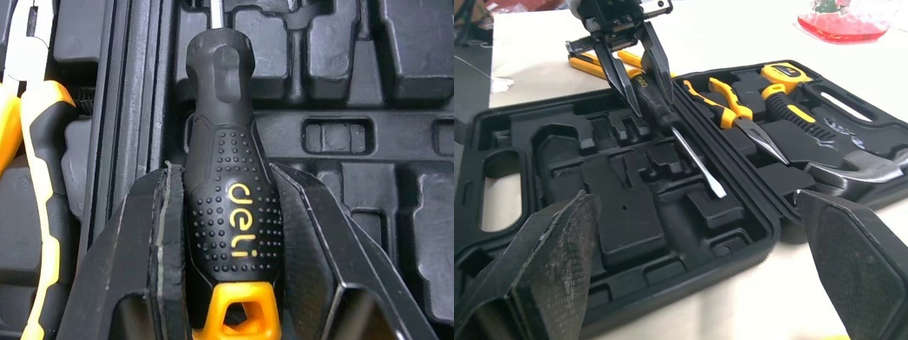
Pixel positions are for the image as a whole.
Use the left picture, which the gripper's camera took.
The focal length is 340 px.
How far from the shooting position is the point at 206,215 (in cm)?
7.5

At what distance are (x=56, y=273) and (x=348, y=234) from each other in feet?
0.30

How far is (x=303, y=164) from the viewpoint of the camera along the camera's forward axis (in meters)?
0.12

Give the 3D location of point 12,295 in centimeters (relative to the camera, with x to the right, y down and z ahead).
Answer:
(-7.9, 4.7, 12.1)

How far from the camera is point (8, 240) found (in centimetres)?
11.6

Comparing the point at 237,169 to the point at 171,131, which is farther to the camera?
the point at 171,131

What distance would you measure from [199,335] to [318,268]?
31 millimetres

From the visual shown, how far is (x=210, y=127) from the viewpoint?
87 mm

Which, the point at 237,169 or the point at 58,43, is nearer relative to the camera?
the point at 237,169

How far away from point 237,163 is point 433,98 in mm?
78

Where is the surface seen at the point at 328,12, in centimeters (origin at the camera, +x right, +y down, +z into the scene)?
(3.5, -5.4, 11.7)

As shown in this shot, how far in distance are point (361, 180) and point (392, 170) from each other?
0.01m

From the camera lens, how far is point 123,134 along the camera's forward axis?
0.11 metres

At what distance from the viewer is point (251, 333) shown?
0.07 m

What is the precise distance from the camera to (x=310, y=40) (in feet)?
0.38

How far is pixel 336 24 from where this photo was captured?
0.11 m
